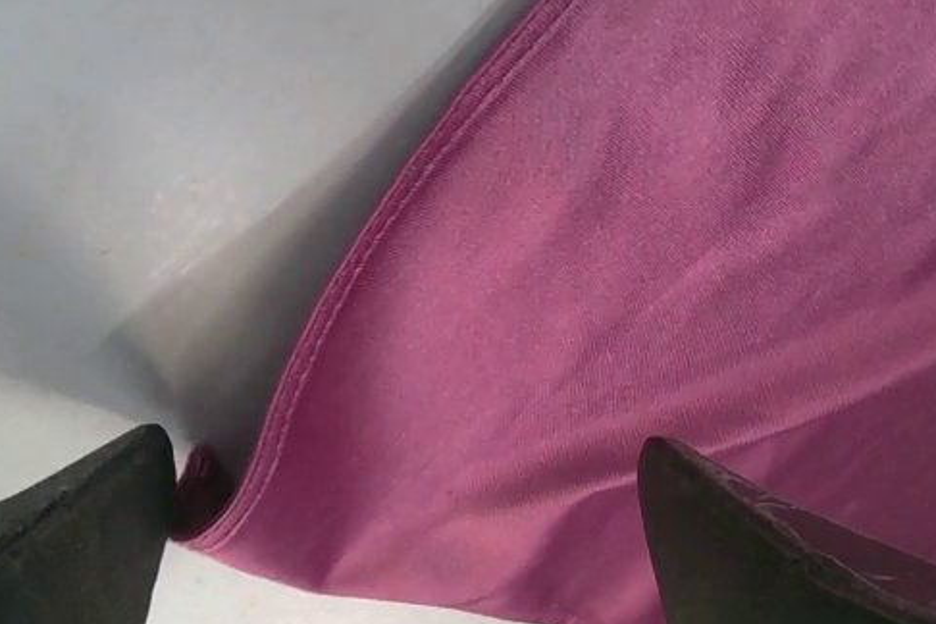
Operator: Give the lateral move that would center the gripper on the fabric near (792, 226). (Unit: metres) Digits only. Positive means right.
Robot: 0.09
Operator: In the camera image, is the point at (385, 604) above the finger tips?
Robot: no
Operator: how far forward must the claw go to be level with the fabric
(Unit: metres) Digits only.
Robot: 0.05
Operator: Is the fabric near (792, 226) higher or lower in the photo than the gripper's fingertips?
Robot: higher
